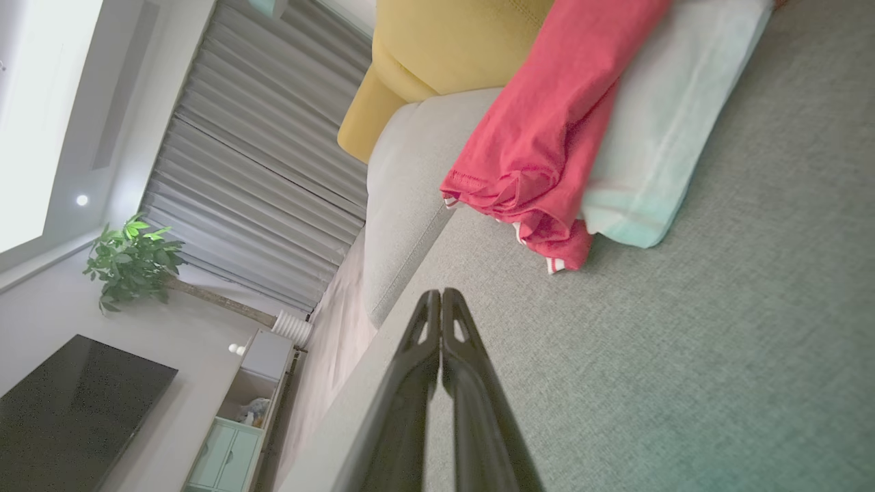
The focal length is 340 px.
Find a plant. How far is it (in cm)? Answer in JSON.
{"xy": [132, 263], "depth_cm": 273.5}
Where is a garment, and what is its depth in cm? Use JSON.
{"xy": [547, 137], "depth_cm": 17.7}
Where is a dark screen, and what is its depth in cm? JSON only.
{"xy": [75, 403], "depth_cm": 192.9}
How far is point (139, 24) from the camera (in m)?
2.490
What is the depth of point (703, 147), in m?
0.157
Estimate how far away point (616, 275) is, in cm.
16.7
